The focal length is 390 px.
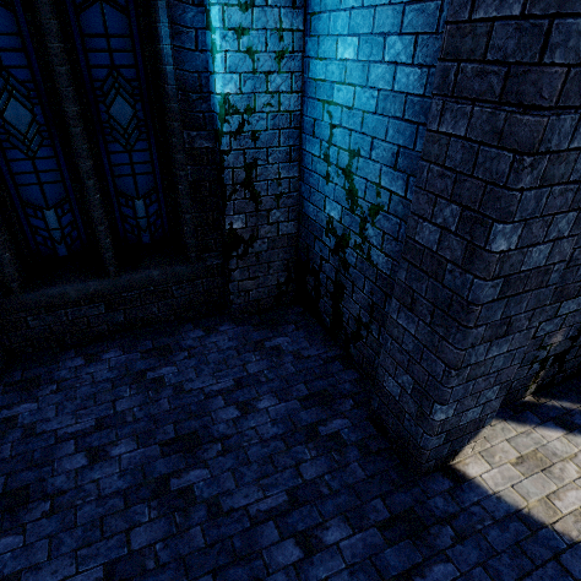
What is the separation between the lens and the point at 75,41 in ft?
12.8

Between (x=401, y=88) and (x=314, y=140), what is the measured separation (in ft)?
5.09

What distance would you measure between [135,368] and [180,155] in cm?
254

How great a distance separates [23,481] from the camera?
3375 mm

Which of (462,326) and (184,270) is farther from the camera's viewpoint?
(184,270)

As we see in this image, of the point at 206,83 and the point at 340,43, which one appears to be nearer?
the point at 340,43

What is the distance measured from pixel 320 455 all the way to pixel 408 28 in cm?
365

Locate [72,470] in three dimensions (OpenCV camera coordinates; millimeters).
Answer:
(-2001, 1653, 3485)

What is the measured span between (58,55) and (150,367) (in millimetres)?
3260

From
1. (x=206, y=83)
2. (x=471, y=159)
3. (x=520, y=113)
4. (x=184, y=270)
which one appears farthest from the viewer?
(x=184, y=270)

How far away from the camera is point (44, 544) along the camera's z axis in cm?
294

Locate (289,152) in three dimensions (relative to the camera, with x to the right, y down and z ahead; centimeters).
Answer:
(-1, -163, 474)

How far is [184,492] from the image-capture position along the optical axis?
3.35m

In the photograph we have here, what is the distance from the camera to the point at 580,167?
2315mm

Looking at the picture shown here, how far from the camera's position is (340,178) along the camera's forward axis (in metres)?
4.30

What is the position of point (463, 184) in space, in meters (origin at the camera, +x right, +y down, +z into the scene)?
(1.06, -0.65, 2.48)

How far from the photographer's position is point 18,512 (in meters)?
3.14

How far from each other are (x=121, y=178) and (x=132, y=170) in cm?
16

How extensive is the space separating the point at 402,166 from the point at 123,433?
3647mm

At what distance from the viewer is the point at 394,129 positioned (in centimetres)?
339

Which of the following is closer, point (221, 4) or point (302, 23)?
point (221, 4)

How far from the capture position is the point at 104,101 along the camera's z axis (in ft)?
13.9

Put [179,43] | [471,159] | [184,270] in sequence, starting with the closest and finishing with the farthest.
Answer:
[471,159] < [179,43] < [184,270]
